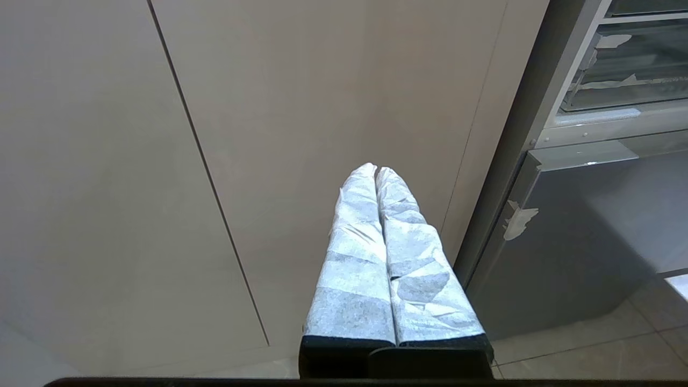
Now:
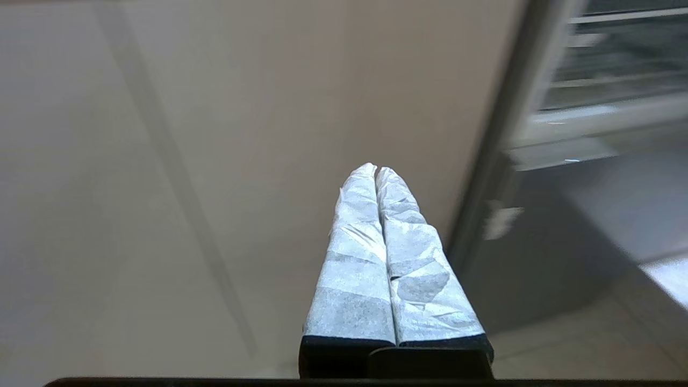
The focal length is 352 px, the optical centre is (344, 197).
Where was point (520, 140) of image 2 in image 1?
[544, 140]
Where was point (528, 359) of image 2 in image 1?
[541, 365]
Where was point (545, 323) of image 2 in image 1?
[560, 329]
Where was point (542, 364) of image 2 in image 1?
[556, 371]
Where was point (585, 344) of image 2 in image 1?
[601, 352]
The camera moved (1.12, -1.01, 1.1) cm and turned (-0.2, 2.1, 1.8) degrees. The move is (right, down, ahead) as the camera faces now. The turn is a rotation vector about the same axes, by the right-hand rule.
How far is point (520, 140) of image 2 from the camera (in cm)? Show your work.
In image 1: (544, 140)
Lens distortion: small
Corrected for the turn = (544, 140) rotated by (0.2, -2.1, -1.8) degrees = (526, 134)
Disparity in x = 526 - 520 = 6 px, too small to triangulate
Depth by eye ≈ 57.1 cm
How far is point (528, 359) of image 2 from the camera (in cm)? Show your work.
In image 1: (541, 365)
Lens distortion: small
Corrected for the turn = (541, 365) rotated by (0.2, -2.1, -1.8) degrees = (529, 354)
Disparity in y = 354 - 359 = -5 px, too small to triangulate
Depth by eye ≈ 107.0 cm
